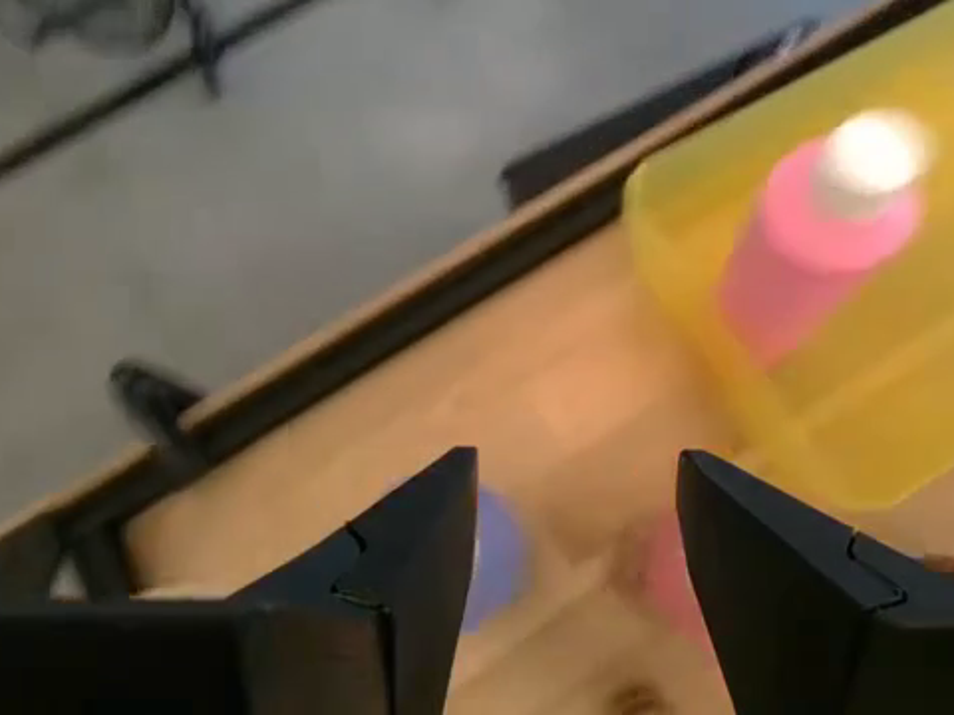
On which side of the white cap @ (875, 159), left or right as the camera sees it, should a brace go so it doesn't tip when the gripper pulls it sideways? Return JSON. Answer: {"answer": "left"}
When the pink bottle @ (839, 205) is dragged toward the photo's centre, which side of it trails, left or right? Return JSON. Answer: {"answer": "right"}
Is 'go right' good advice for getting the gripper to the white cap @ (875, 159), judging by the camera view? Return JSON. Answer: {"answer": "yes"}
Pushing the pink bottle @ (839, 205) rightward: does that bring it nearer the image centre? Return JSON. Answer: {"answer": "no"}
